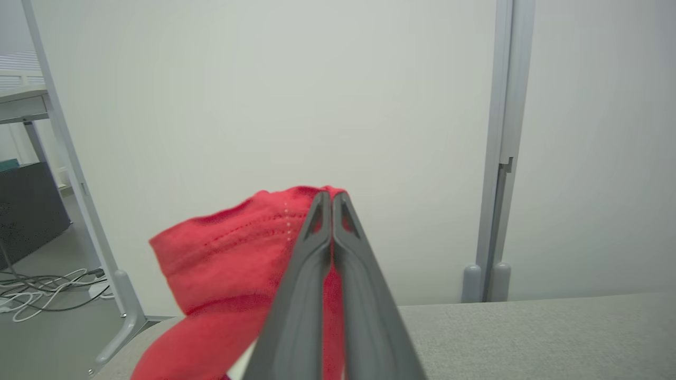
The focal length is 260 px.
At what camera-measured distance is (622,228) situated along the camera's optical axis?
57.5 centimetres

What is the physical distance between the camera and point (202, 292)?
124 mm

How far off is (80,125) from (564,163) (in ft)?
3.668

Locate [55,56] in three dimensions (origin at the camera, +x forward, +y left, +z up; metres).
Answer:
(0.543, 0.637, 0.284)

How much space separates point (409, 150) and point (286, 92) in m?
0.289

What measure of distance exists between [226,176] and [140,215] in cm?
28.4

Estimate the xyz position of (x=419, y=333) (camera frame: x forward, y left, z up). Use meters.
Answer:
(0.324, -0.104, -0.193)

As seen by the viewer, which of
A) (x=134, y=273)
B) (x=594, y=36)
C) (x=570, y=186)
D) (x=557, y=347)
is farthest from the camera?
(x=134, y=273)

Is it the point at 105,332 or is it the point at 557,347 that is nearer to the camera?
the point at 557,347

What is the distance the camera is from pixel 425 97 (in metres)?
0.526

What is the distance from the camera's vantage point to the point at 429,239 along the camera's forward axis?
2.046 ft

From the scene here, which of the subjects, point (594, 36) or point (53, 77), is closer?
point (594, 36)

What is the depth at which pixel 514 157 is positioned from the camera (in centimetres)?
55.2

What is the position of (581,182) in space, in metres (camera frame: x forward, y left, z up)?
(0.554, -0.543, -0.003)

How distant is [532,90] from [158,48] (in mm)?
771

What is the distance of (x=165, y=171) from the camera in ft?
2.029

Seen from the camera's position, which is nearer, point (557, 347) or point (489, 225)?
point (557, 347)

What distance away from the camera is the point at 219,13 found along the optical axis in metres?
0.498

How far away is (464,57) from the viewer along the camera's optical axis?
497 mm

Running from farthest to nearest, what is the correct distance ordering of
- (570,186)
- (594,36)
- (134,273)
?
(134,273)
(570,186)
(594,36)

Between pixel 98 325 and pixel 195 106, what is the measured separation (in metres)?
0.919

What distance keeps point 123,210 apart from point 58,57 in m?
0.385

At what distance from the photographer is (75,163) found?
0.628 meters
